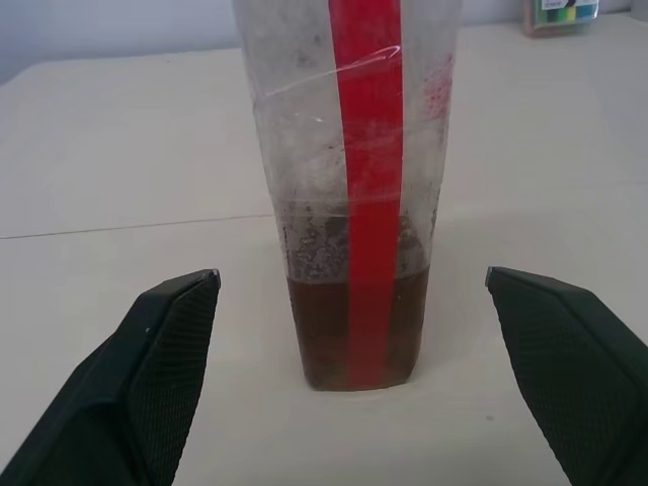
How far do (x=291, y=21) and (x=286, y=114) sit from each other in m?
0.02

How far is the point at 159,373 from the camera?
67mm

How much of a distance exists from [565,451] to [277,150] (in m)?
0.09

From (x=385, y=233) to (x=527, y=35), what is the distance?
49.6cm

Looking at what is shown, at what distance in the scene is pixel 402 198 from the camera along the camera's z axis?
0.329 feet

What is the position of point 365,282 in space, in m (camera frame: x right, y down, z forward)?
(0.012, 0.011, 0.116)

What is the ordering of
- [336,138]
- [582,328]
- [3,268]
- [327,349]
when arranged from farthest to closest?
1. [3,268]
2. [327,349]
3. [336,138]
4. [582,328]

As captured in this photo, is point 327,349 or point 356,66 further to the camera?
point 327,349

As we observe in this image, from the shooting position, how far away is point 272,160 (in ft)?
0.32

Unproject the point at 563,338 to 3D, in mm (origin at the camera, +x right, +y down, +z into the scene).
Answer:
(43, 17, 71)

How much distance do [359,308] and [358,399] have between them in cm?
4.2

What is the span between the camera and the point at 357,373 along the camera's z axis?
140 millimetres

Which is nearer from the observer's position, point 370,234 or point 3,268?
point 370,234

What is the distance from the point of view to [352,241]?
0.352 feet

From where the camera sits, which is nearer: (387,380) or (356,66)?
(356,66)

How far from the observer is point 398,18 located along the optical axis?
0.251 feet

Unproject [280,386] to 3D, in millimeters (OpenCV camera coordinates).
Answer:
(-16, 52, 146)

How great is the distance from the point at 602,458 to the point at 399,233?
0.06 metres

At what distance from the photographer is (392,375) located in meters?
0.14

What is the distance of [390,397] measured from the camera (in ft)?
0.47

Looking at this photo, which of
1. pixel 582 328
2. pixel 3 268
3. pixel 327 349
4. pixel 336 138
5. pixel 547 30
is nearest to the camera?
pixel 582 328

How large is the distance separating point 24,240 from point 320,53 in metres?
0.23

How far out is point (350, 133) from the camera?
0.09m
